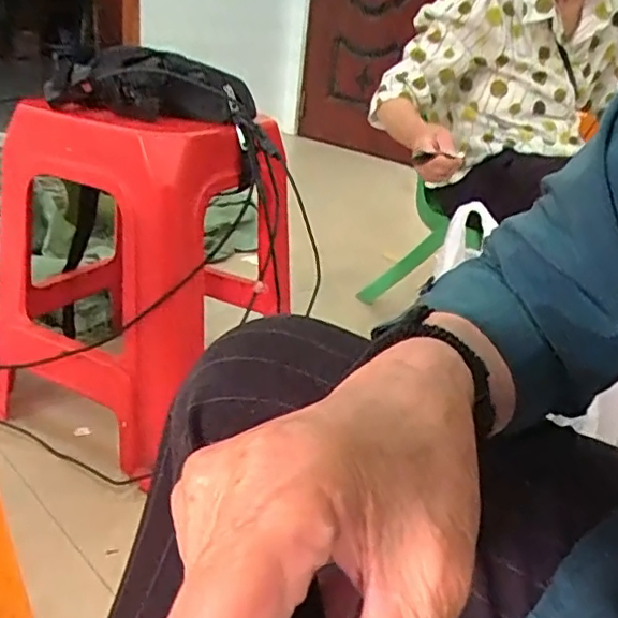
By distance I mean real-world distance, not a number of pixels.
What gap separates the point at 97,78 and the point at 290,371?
0.593 metres

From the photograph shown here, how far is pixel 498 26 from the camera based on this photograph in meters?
1.088

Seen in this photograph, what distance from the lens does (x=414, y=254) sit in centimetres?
136.8

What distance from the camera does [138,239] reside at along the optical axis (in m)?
0.901

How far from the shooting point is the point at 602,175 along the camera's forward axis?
0.261 meters

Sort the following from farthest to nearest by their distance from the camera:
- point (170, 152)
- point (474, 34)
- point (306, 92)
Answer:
point (306, 92), point (474, 34), point (170, 152)

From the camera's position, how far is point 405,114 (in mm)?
1128

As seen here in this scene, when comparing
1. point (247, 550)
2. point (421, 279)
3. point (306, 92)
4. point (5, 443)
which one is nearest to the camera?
point (247, 550)

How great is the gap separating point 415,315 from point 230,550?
146mm

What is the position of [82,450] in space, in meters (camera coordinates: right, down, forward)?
(-0.347, 0.216, 0.972)

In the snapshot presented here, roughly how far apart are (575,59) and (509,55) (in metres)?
0.147

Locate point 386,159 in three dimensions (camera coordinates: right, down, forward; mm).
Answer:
(289, -557, 2365)

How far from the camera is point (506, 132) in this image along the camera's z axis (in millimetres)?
1174

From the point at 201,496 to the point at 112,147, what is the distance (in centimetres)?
72.1

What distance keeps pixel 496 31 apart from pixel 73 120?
72.6cm

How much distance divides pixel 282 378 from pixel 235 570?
217mm

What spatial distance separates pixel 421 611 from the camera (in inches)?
5.56

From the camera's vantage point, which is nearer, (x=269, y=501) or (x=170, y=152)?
(x=269, y=501)

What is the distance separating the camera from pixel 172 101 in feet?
2.648

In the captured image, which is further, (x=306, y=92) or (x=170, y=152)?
(x=306, y=92)

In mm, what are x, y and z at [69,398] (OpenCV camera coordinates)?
(-391, 146, 1036)

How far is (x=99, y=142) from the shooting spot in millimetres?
805

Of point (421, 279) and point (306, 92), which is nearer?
point (421, 279)
